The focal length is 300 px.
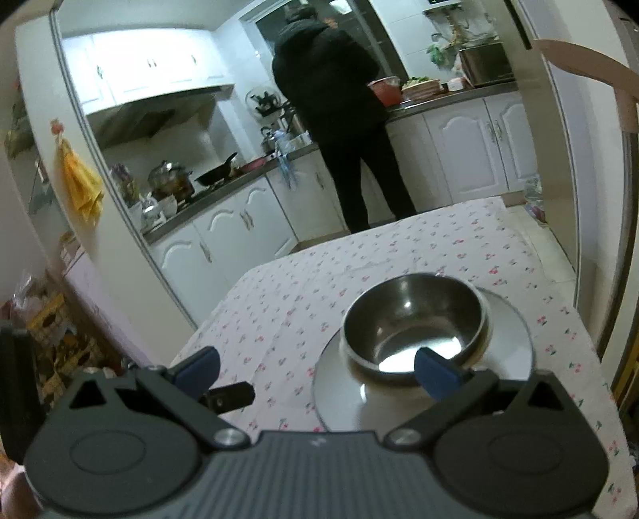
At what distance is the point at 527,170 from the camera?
4.258 ft

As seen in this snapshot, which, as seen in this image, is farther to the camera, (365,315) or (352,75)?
(352,75)

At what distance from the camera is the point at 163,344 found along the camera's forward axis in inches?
36.98

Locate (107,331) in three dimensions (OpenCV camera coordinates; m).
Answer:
(-0.948, 0.227, 1.074)

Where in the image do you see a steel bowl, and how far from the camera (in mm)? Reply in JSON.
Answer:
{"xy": [416, 323], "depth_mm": 219}

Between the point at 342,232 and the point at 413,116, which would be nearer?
the point at 413,116

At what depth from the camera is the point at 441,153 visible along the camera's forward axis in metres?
1.455

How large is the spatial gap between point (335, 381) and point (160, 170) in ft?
5.654

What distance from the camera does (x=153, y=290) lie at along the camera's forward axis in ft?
3.065

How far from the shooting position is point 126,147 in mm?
1466

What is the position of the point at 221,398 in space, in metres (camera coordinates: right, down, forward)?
(-0.064, 0.075, 0.174)

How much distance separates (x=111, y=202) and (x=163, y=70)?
4.048 feet

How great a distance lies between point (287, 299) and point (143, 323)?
70.7 centimetres

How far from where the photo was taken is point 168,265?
49.00 inches

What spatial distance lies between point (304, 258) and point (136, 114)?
1.525 metres

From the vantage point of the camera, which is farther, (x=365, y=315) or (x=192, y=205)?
(x=192, y=205)

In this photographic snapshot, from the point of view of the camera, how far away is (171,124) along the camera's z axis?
5.672ft

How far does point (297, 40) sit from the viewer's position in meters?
1.046

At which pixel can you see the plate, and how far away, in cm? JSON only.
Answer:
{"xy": [511, 342], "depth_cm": 16.6}
